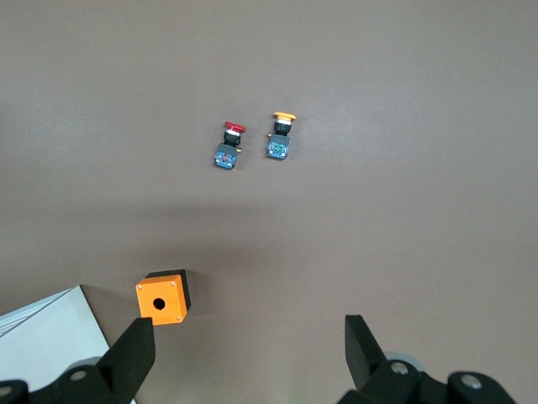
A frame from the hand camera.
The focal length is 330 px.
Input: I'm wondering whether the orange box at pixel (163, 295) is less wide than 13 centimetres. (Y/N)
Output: Y
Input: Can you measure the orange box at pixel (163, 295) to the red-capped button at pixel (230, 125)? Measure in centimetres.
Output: approx 31.6 centimetres
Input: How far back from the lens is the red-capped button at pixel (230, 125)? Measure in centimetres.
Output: Looks like 55.8 centimetres.
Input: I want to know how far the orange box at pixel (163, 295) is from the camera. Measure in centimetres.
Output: It's about 56.7 centimetres away.
